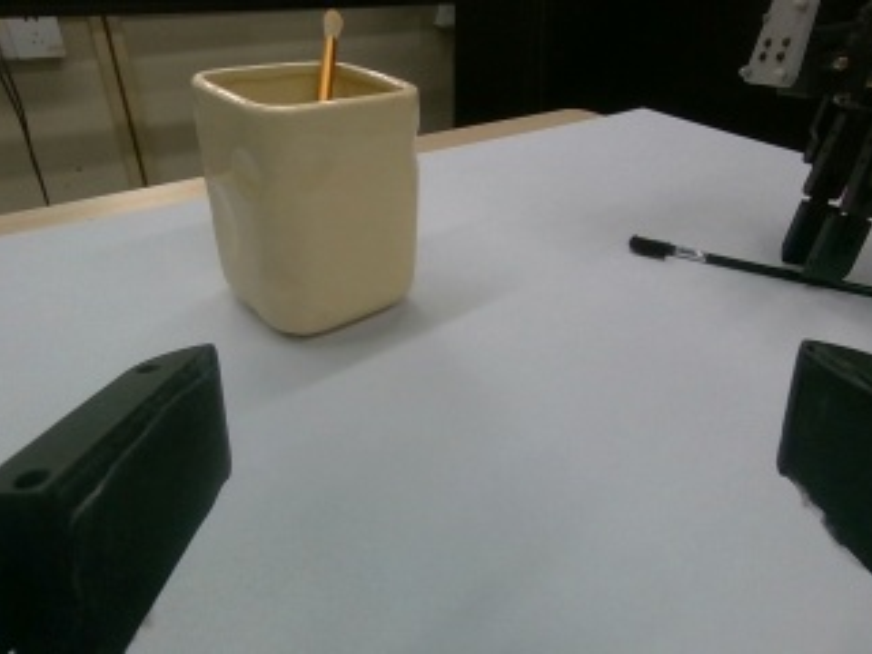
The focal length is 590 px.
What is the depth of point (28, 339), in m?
0.28
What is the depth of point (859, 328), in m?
0.32
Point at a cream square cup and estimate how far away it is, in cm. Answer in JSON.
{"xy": [309, 162], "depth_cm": 23.6}
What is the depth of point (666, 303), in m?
0.33
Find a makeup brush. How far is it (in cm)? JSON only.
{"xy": [331, 34], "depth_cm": 29.6}
